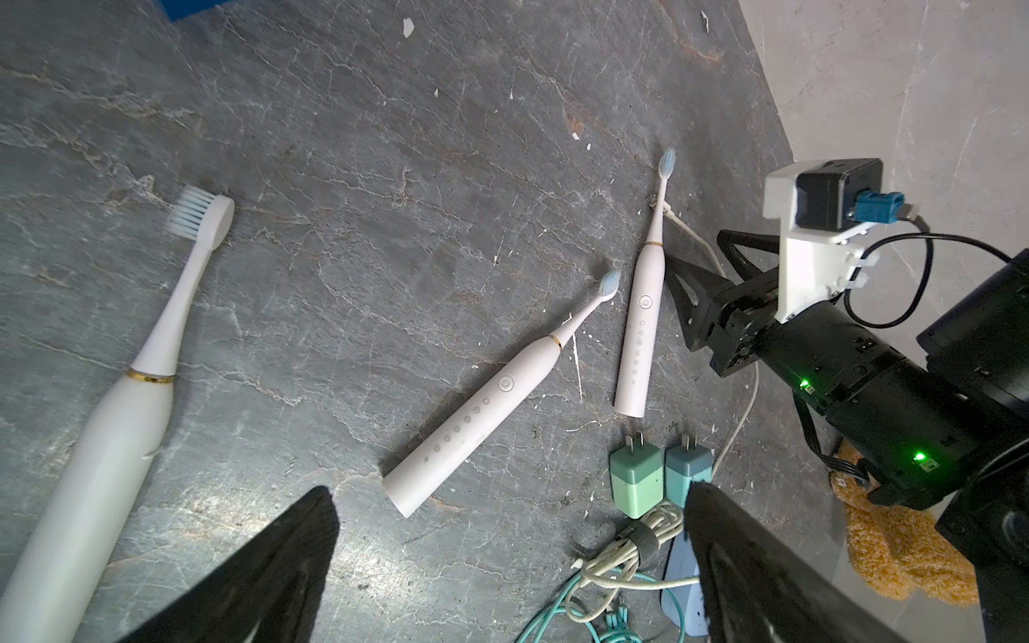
- How wide is the green adapter located at (638, 463) where the fingers would close on it? Tell me briefly.
- Best guess: 4.5 centimetres.
- Which of these two is further from the camera: the teal adapter located at (687, 458), the big toothbrush located at (419, 474)? Tell me briefly.
- The teal adapter.
- Could you work out the distance between the big toothbrush located at (419, 474) and the green adapter located at (638, 463)? Tell me briefly.
- roughly 18.3 centimetres
- Give the depth of the green adapter located at (638, 463) relative to the camera. Tell me briefly.
- Roughly 29.4 centimetres from the viewpoint.
